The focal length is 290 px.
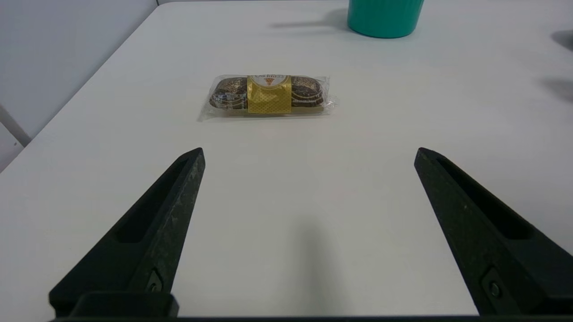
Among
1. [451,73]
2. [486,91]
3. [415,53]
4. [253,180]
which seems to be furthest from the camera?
[415,53]

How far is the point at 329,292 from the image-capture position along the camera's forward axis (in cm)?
17.0

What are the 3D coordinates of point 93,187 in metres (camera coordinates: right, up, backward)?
(-0.154, -0.020, -0.229)

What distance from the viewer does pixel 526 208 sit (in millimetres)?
209

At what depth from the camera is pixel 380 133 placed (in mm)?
271

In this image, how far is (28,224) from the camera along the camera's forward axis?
206mm

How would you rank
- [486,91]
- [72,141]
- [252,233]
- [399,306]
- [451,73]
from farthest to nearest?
[451,73] > [486,91] > [72,141] > [252,233] > [399,306]

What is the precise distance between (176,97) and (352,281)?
10.28 inches

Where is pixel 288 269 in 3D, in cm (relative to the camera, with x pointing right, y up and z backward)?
(0.1, -6.6, -18.0)

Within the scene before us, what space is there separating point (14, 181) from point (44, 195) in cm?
3.7

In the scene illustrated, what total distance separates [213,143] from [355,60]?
22.4 cm

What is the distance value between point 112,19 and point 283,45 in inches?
9.66

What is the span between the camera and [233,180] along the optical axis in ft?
0.762

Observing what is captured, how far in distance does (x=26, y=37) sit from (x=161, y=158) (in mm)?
179

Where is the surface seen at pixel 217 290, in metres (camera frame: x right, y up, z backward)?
(-0.041, -0.076, -0.172)

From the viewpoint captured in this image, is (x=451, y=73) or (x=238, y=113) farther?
(x=451, y=73)

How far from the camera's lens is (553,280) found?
6.4 cm

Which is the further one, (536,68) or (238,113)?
(536,68)

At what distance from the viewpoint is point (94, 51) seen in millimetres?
366

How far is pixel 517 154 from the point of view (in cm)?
24.8

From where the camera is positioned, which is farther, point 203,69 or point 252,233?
point 203,69

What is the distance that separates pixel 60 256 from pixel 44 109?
0.181 meters

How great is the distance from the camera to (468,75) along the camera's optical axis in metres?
0.344
